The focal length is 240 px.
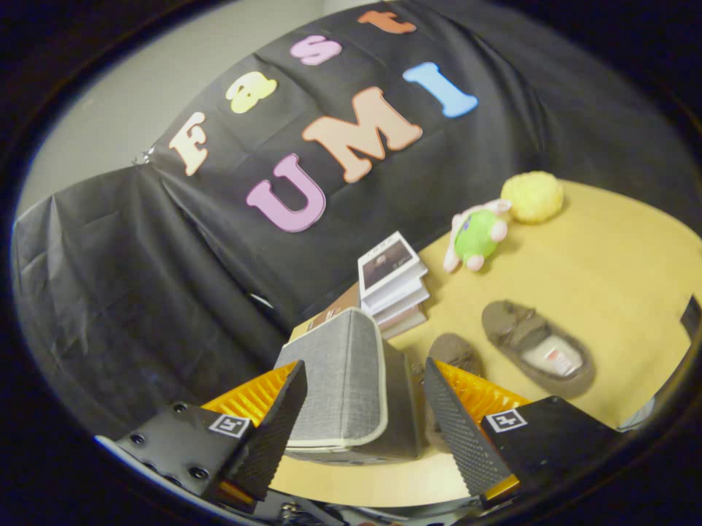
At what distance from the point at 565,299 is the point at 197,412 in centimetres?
48.5

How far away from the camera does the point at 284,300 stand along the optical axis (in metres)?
1.17

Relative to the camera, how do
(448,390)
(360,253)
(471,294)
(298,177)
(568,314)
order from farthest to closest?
(360,253) > (298,177) > (471,294) > (568,314) > (448,390)

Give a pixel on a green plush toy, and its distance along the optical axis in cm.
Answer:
[477, 234], 49.1 cm

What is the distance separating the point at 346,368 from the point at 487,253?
0.43 m

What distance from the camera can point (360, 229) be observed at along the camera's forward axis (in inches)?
39.18

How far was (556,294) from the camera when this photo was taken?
1.006 ft

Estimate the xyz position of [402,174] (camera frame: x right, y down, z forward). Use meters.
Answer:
(0.195, -0.396, 0.863)

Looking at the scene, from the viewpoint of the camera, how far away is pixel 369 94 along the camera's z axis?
72.0 cm

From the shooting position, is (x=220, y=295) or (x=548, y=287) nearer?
(x=548, y=287)

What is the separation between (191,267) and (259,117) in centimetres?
82.0

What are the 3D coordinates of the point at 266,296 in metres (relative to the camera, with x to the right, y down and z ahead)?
(-0.431, 0.193, 1.156)

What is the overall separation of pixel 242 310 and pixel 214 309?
0.14m

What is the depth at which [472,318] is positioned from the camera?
417mm

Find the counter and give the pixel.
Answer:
(625,277)

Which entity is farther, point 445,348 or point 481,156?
point 481,156

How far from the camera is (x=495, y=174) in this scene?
767 mm

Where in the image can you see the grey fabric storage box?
[347, 388]

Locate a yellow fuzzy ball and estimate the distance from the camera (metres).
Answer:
(533, 195), 0.441 metres

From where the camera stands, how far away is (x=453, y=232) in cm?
58.6

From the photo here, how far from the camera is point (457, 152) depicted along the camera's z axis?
77.2 cm
